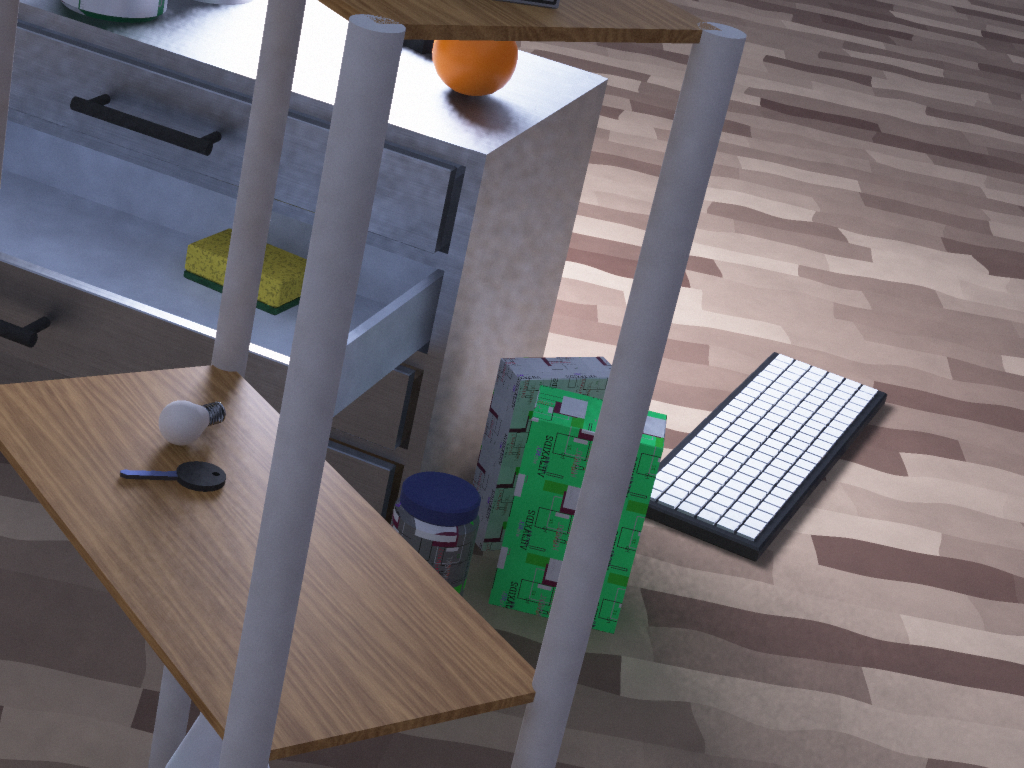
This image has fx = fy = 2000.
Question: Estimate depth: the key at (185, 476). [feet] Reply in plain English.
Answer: The camera is 3.3 feet from the key at (185, 476).

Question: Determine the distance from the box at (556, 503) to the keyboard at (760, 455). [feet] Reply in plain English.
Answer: ~1.3 feet

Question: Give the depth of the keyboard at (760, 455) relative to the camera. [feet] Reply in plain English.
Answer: Maybe 6.2 feet.

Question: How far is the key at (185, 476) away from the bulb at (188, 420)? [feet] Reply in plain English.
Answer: 0.1 feet or so.

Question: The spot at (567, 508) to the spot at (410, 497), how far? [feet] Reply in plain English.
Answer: About 0.4 feet apart.

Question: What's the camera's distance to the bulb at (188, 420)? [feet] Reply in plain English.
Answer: Somewhere near 3.4 feet.

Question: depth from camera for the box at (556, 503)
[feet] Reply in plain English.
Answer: That's 5.1 feet.

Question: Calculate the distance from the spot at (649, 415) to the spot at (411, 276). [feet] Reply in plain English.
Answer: About 0.7 feet.

